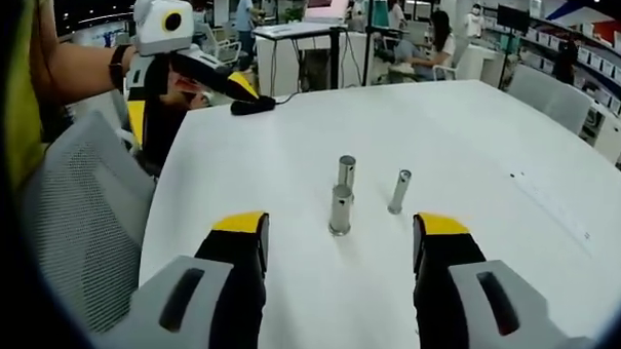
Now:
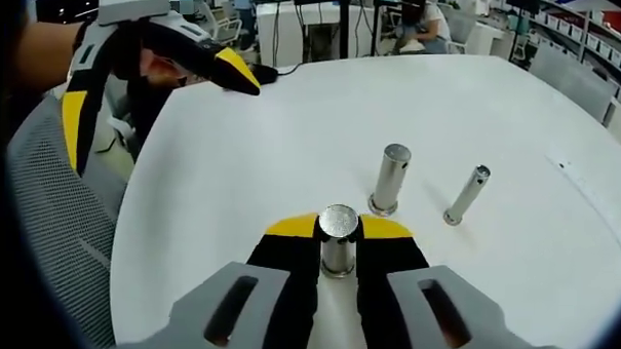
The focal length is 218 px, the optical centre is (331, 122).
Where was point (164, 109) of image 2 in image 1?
[183, 124]
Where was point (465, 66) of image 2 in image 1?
[440, 93]
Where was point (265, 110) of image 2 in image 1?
[264, 132]
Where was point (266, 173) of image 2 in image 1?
[266, 176]
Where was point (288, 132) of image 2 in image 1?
[283, 149]
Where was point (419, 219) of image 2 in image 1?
[369, 208]
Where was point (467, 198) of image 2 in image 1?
[399, 194]
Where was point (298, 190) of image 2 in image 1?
[288, 187]
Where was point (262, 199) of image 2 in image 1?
[263, 192]
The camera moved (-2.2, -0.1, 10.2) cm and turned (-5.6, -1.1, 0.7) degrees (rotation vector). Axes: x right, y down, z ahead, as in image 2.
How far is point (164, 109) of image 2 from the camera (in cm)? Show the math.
In image 1: (183, 124)
Lens distortion: too large to triangulate
Depth ≈ 32.0 cm
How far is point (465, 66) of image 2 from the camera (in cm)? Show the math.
In image 1: (440, 93)
Lens distortion: too large to triangulate
Depth ≈ 54.8 cm
